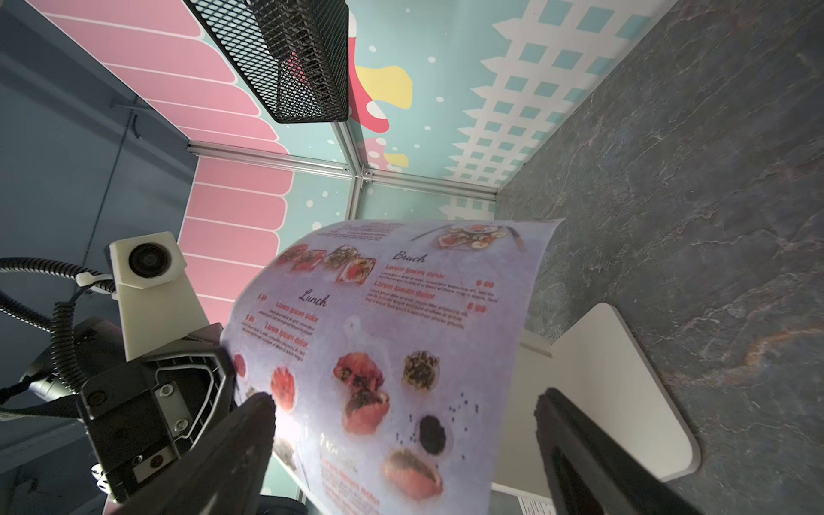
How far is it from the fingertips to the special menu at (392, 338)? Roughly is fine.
approximately 2 cm
